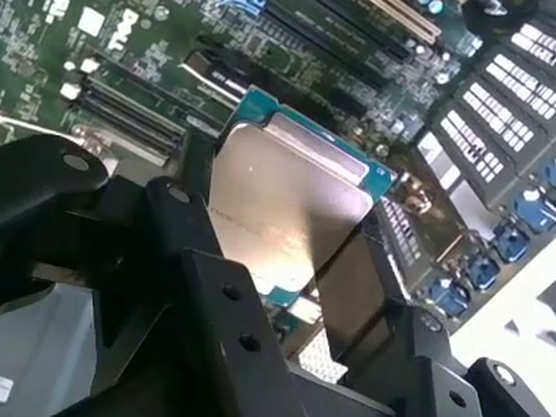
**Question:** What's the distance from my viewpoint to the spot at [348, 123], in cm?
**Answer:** 37.0 centimetres.

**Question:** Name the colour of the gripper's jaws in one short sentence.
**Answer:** The gripper's jaws are black.

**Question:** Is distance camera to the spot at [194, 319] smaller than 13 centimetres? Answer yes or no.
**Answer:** Yes.

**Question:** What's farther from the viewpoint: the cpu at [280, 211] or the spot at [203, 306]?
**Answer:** The cpu at [280, 211].

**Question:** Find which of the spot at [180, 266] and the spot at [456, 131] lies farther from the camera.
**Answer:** The spot at [456, 131].

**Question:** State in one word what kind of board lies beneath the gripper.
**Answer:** Motherboard

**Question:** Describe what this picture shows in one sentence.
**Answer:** A black gripper holds a processor with a silver metal lid above a green circuit board with slots and connectors.

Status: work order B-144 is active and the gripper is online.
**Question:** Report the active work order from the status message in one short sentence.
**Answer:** The active work order is B-144.

